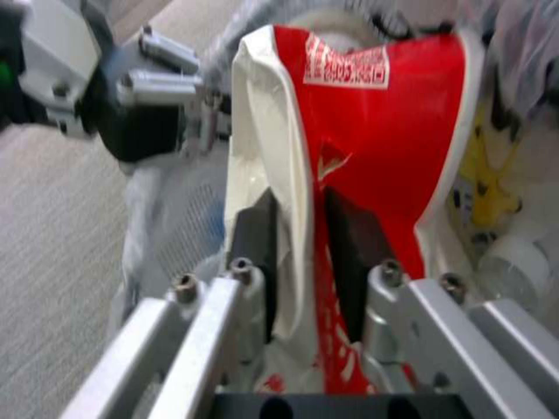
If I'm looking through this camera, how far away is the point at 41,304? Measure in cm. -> 75.1 cm
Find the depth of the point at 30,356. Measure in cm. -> 72.8 cm
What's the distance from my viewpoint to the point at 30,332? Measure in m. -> 0.736 m
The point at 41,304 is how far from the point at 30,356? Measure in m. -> 0.098 m
